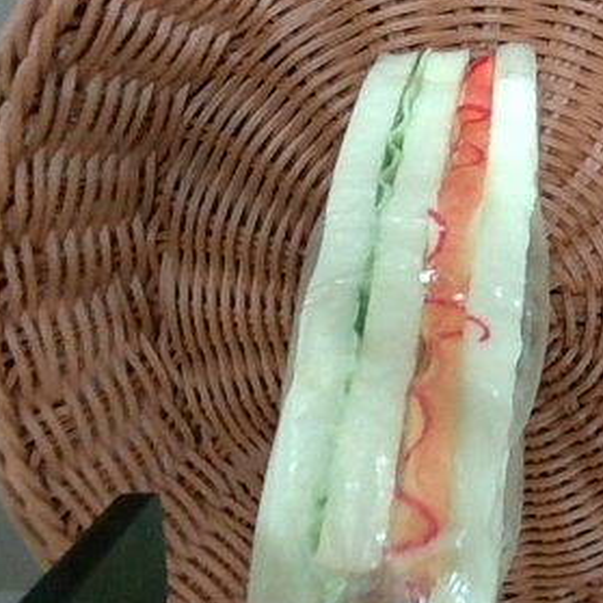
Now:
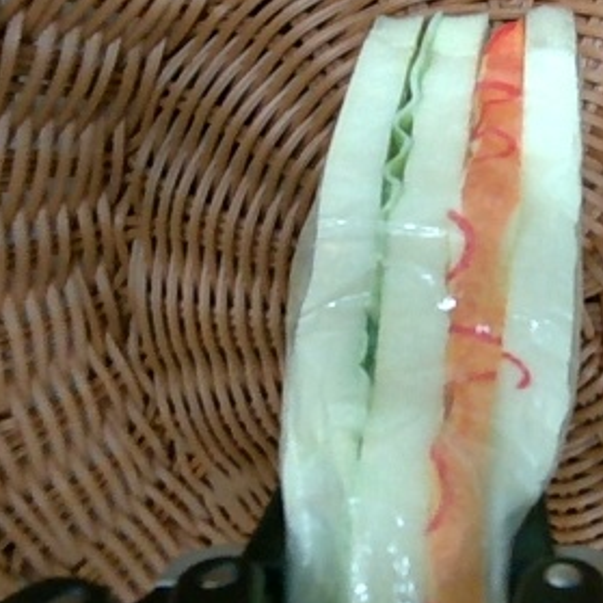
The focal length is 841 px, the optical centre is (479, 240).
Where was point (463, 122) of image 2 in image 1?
[444, 137]
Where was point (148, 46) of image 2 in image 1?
[175, 88]
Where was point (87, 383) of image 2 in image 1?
[126, 376]
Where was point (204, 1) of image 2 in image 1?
[222, 49]
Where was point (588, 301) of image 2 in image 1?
[552, 292]
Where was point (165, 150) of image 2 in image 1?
[190, 175]
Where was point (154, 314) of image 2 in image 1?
[182, 315]
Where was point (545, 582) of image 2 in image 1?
on the gripper
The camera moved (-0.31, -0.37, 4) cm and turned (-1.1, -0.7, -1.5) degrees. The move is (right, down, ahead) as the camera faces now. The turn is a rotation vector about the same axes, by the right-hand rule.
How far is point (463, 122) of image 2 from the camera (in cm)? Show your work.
In image 1: (444, 137)
Lens distortion: small
Corrected for the turn = (444, 137) rotated by (1.1, 0.7, 1.5) degrees = (457, 120)
Parallax in x = 457 - 463 = -6 px, too small to triangulate
Depth by eye ≈ 16.3 cm
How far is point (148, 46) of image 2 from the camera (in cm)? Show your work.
In image 1: (175, 88)
Lens distortion: small
Corrected for the turn = (175, 88) rotated by (1.1, 0.7, 1.5) degrees = (190, 64)
Parallax in x = 190 - 148 = 42 px
Pixels from centre = 190 - 479 = -289 px
Depth = (focal length × move right - pixels from centre × move ahead) / parallax = (841 × (-0.31) - (-289) × 4) / 42 = (-260.71 - (-1156)) / 42 = 895.29 / 42 = 21.3 cm
